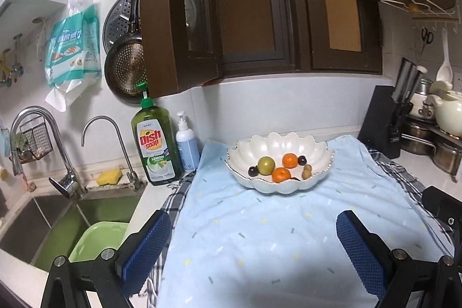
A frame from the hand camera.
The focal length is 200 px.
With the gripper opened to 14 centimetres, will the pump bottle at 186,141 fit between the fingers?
Yes
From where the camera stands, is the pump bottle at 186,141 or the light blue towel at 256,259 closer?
The light blue towel
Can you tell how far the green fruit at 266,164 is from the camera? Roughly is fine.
52 centimetres
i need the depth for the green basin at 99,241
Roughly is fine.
53 centimetres
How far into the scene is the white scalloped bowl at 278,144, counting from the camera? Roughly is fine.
64 centimetres
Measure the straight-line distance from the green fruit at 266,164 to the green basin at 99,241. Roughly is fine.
67 centimetres
